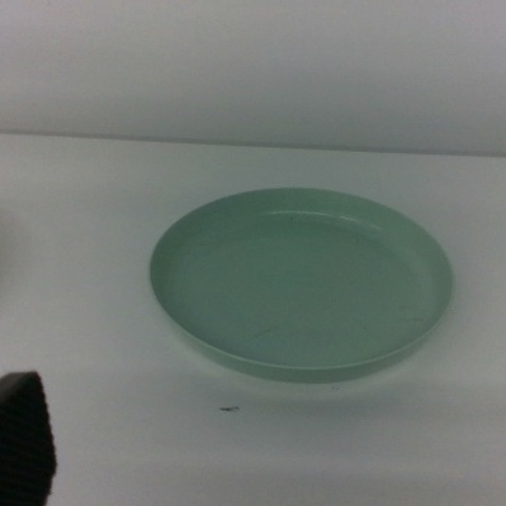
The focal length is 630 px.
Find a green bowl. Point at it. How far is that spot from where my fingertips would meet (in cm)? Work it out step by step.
Where the fingertips would meet: pixel (308, 427), depth ≈ 11.9 cm
Green bowl: pixel (300, 281), depth ≈ 41.5 cm
Forward = object depth − fingertip depth = 41.5 − 11.9 = 29.6 cm
Right of the fingertips ≈ 1.3 cm
Down from the fingertips ≈ -1.5 cm
Distance = √(forward² + right² + down²) = √(29.6² + 1.3² + (-1.5)²) = 29.7 cm
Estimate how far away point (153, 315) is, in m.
0.384
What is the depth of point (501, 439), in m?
0.321
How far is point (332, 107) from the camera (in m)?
0.608
